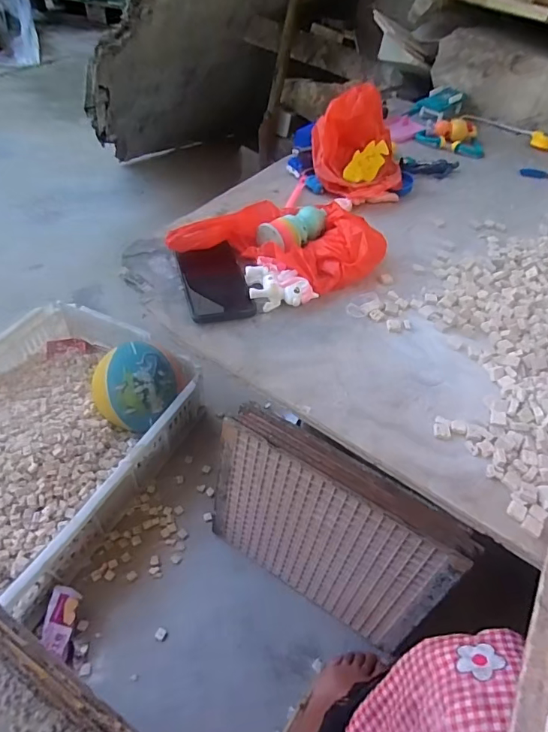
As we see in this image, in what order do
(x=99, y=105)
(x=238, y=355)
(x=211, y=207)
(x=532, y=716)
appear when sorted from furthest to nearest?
(x=99, y=105)
(x=211, y=207)
(x=238, y=355)
(x=532, y=716)

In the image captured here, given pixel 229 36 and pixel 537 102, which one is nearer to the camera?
pixel 537 102

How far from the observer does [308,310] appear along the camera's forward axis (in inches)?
22.92

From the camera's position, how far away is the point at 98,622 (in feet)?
2.580

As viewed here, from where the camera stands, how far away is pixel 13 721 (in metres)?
0.290

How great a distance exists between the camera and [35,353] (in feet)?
3.458

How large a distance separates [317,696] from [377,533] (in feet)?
0.960

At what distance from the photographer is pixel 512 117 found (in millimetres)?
1034

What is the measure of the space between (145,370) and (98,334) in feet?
0.909

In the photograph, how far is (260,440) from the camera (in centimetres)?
65.0

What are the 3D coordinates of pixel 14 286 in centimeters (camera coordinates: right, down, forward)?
(-79.6, -24.3, 141.3)

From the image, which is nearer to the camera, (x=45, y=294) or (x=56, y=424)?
(x=56, y=424)

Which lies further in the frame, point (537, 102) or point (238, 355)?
point (537, 102)

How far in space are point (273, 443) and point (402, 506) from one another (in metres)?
0.187

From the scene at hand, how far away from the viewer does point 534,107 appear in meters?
1.005

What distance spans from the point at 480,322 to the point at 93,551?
0.781 metres

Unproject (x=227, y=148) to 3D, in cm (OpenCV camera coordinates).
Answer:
(-19.2, -90.5, 191.8)

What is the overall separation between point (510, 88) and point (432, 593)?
40.70 inches

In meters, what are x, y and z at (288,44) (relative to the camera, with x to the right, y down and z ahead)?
(0.038, -0.839, 1.204)

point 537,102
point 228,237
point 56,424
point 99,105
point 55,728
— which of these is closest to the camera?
point 55,728

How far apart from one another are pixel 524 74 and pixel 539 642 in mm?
1094

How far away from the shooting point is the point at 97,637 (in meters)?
0.771

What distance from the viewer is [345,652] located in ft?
2.429
